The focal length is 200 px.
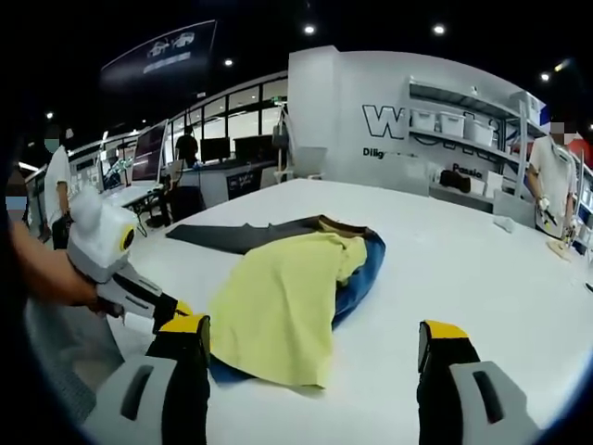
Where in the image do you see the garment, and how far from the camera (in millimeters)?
(278, 297), 268 millimeters

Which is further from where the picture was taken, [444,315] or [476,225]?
[476,225]

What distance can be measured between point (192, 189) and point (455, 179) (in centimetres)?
315.5

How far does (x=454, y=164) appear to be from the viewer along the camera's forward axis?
193.9cm

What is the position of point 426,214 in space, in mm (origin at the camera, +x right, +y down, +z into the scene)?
(456, -69, 656)

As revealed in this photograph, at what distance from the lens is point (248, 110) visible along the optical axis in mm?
3431

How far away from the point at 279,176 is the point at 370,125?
1.421 m

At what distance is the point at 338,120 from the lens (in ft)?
7.830

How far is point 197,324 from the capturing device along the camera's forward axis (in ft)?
0.285

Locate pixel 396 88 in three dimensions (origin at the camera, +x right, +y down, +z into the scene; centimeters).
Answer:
(116.8, -191.6, 189.0)

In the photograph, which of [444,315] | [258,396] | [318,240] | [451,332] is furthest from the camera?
[318,240]

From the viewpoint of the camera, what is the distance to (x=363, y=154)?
2.478 metres

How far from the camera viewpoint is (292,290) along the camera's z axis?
27.5 cm

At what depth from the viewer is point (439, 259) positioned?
37.7cm

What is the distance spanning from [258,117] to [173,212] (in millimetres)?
2499

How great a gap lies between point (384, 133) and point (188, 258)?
265.4 centimetres

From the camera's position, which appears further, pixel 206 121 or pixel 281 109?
pixel 206 121

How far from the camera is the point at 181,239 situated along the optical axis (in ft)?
1.483
